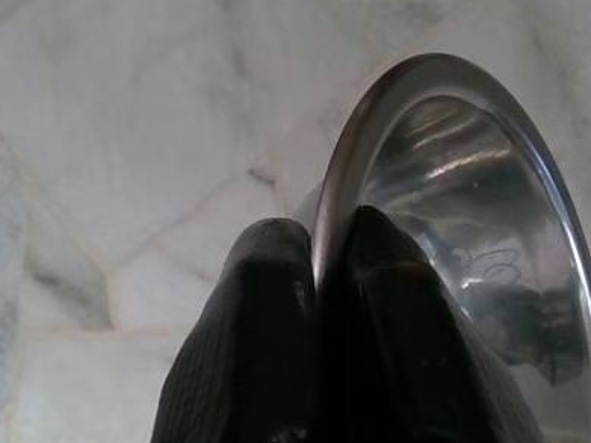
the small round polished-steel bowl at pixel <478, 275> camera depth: 18.0 centimetres.
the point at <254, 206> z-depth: 69.8 centimetres.
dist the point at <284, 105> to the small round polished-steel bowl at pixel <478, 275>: 55.1 centimetres.
